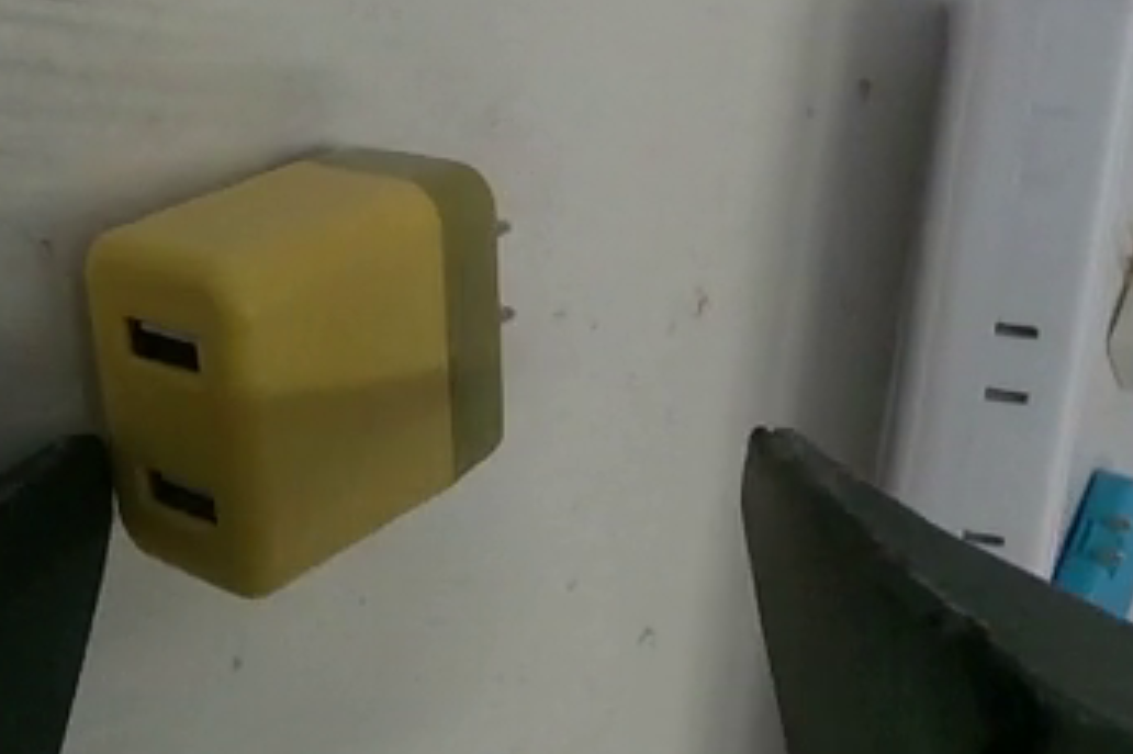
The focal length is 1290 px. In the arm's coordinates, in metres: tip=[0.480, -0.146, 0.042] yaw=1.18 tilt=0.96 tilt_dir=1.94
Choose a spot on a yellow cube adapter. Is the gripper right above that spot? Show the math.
Yellow cube adapter: pixel (298, 324)
Where the gripper would land: (404, 437)
Error right in the picture ≈ -0.016 m
Error up in the picture ≈ 0.017 m
Picture right, in the arm's axes = (cos(yaw), sin(yaw)) = (cos(1.18), sin(1.18)) = (0.381, 0.925)
Picture up, in the arm's axes = (-sin(yaw), cos(yaw)) = (-0.925, 0.381)
Move = error right * picture right + error up * picture up = -0.016 * (0.381, 0.925) + 0.017 * (-0.925, 0.381) = (-0.022, -0.008) m
Goal = tip + move = (0.480, -0.146) + (-0.022, -0.008) = (0.458, -0.154) m
Distance to move = sqrt((-0.022)^2 + (-0.008)^2) = 0.023 m
Lined up (within 0.02 m)? 0.023 >= 0.02, so no
